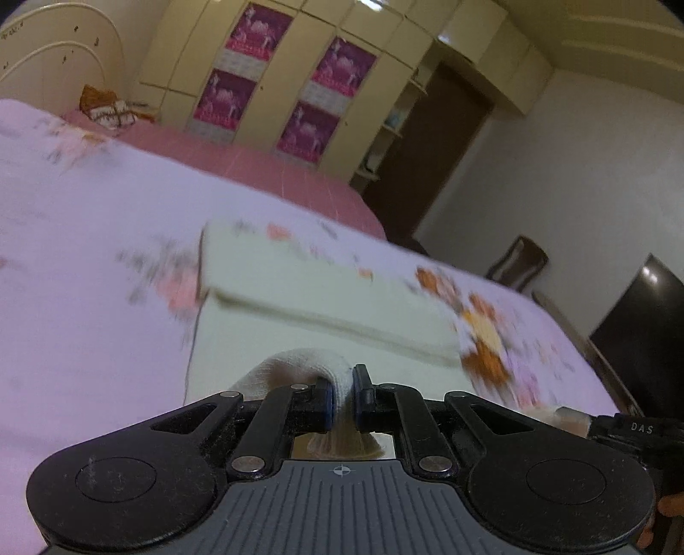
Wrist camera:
distance from camera to the spot at pixel (331,302): 1.4 feet
distance the spot at pixel (490,112) to the spot at pixel (219,43): 9.5 feet
depth reading for the spot at pixel (219,43): 5.7 feet
farthest of the spot at pixel (188,153) and the spot at pixel (434,193): the spot at pixel (434,193)
relative depth the spot at pixel (490,112) wrt the spot at pixel (244,281): 8.5 feet
